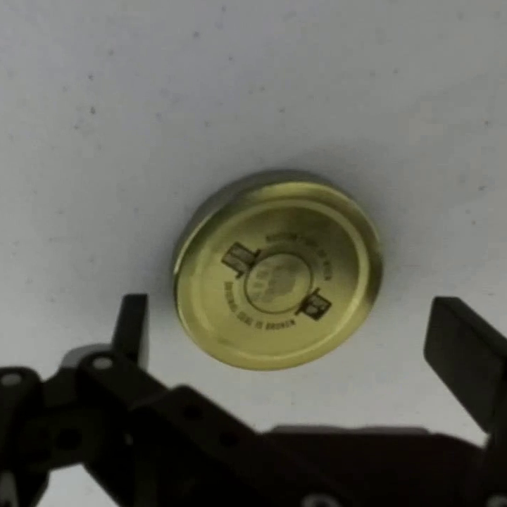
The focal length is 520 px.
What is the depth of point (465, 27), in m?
0.147
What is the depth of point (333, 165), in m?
0.159
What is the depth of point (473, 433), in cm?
21.2
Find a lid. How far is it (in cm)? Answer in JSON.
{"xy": [277, 263], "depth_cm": 16.2}
